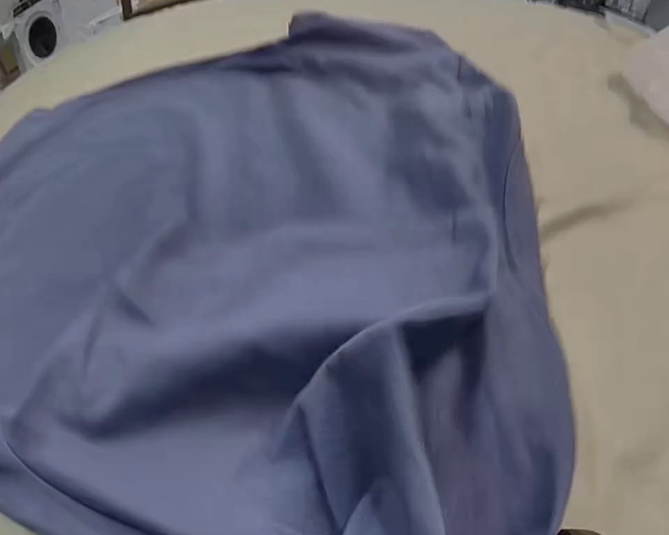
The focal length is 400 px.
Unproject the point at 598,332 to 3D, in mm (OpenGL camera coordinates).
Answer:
(121, -26, -154)

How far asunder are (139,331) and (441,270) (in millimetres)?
187

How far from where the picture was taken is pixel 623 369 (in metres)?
0.139

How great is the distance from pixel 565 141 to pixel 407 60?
0.185 metres

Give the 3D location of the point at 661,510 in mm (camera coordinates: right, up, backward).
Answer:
(120, -89, -92)

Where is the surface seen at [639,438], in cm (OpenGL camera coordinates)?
(12.1, -6.6, -11.5)

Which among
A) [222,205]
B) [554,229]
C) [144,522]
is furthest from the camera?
[222,205]

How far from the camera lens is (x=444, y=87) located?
0.326 m

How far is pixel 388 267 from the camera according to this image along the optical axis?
24.2 cm

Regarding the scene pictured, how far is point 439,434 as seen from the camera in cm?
16.4

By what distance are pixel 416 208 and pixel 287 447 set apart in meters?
0.142

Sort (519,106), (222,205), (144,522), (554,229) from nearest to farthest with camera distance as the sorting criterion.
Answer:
(144,522) < (554,229) < (222,205) < (519,106)

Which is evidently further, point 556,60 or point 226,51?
point 226,51

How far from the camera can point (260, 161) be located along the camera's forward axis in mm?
273

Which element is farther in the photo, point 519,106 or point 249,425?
point 519,106

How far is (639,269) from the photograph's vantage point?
179 millimetres

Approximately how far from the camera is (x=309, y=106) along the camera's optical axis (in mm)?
329

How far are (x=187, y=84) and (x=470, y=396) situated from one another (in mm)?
431

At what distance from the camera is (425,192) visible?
224 millimetres

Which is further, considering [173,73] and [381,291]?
[173,73]

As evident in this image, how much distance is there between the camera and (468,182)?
215 mm

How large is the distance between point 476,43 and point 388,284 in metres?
0.402
